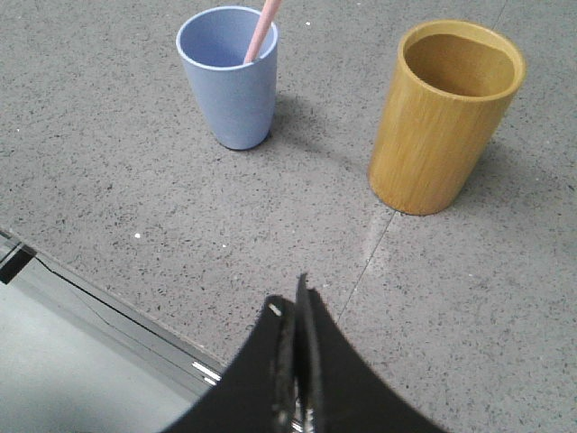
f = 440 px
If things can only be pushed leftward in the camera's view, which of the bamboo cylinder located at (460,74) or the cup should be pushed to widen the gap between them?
the cup
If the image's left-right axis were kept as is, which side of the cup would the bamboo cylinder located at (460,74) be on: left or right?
right
